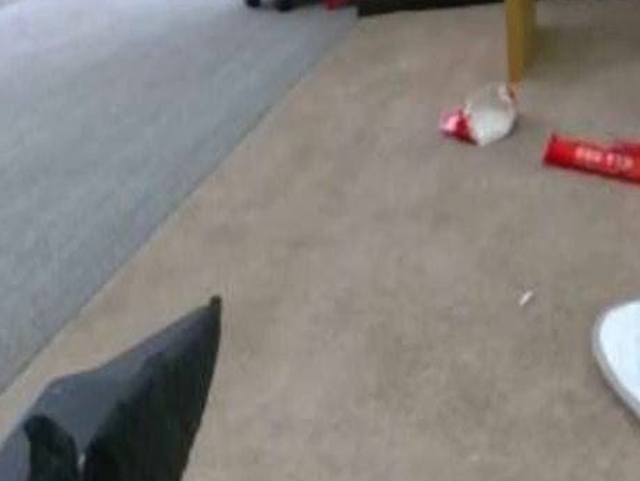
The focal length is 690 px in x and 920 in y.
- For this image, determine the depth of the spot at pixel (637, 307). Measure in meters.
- 0.73 meters
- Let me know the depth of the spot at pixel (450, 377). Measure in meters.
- 0.77 meters
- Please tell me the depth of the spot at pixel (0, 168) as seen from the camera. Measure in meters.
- 1.73 meters
